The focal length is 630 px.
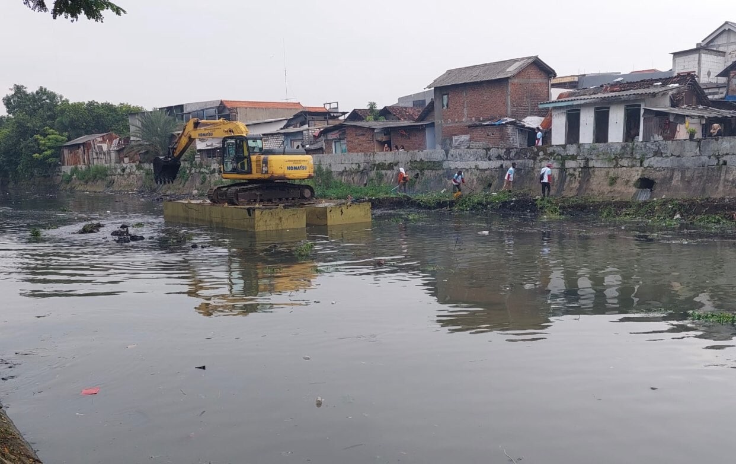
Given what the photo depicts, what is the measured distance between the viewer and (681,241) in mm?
15781

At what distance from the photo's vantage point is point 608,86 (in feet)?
102

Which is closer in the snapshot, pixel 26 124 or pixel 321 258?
pixel 321 258

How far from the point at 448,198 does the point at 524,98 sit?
12.4 m

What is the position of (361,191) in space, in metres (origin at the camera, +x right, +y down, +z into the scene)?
(-0.31, -1.98, 31.09)

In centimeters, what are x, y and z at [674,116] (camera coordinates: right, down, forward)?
(1276, -481, 2616)

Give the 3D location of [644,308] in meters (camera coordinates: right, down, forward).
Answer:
(4.00, 1.11, 9.08)

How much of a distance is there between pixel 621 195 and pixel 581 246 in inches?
321

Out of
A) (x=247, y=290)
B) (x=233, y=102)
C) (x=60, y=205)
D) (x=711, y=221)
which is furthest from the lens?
(x=233, y=102)

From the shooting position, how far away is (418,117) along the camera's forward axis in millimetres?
42750

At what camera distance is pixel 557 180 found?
24.9 metres

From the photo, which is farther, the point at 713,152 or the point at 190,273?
the point at 713,152

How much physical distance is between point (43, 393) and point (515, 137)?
3038 cm

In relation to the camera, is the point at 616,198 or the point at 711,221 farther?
the point at 616,198

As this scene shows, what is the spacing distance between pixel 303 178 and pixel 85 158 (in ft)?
129

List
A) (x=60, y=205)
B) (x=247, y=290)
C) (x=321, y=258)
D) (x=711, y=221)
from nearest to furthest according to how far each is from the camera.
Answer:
(x=247, y=290) < (x=321, y=258) < (x=711, y=221) < (x=60, y=205)

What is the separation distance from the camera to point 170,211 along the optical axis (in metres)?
25.6

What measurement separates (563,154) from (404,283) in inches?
620

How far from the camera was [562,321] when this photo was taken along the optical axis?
27.8 feet

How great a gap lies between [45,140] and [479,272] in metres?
55.2

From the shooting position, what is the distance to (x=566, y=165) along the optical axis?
80.9 feet

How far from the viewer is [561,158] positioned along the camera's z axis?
24812 mm

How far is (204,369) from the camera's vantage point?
6.84 m
